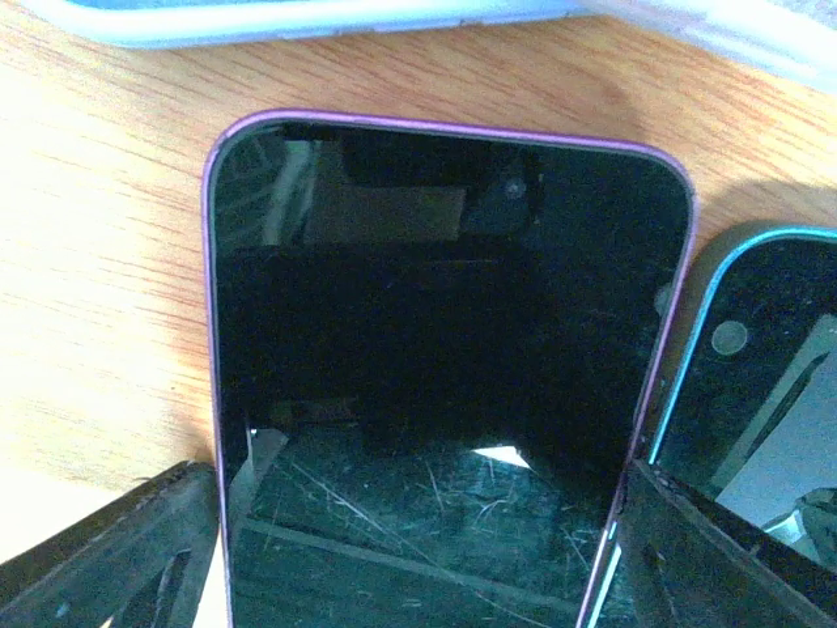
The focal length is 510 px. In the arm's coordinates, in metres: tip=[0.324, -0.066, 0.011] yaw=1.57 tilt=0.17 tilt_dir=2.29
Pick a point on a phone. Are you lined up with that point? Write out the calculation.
Phone: pixel (440, 297)
Spot straight below the gripper: (417, 491)
Offset right in the image ≈ 0.003 m
Offset up in the image ≈ 0.039 m
Image right, in the arm's axes = (cos(yaw), sin(yaw)) = (cos(1.57), sin(1.57)) = (0.001, 1.000)
Image up, in the arm's axes = (-sin(yaw), cos(yaw)) = (-1.000, 0.001)
Move = offset right · image right + offset up · image up = 0.003 · (0.001, 1.000) + 0.039 · (-1.000, 0.001) = (-0.039, 0.003) m
Target = tip + move = (0.324, -0.066) + (-0.039, 0.003) = (0.285, -0.063) m
Length of the move = √((-0.039)² + 0.003²) = 0.039 m
Lined up (within 0.02 m)? 0.039 ≥ 0.02, so no
